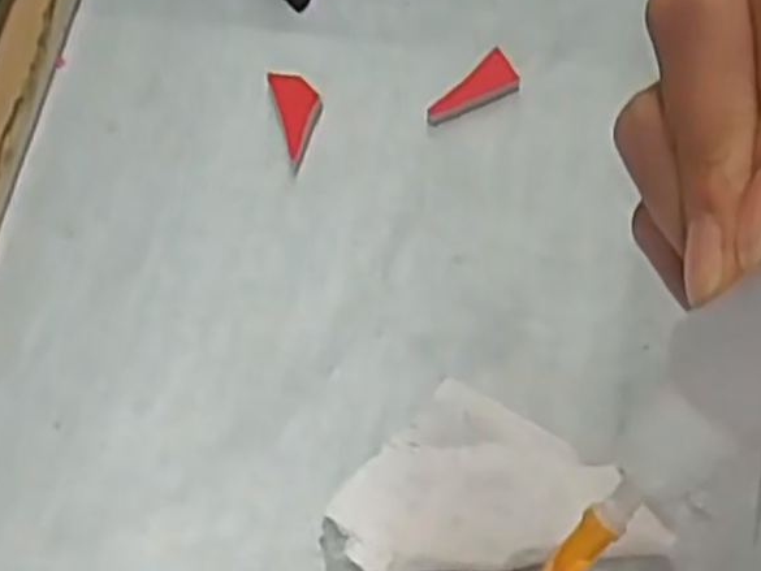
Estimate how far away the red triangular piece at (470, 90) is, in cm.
34.2
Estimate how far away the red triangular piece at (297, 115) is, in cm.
34.3
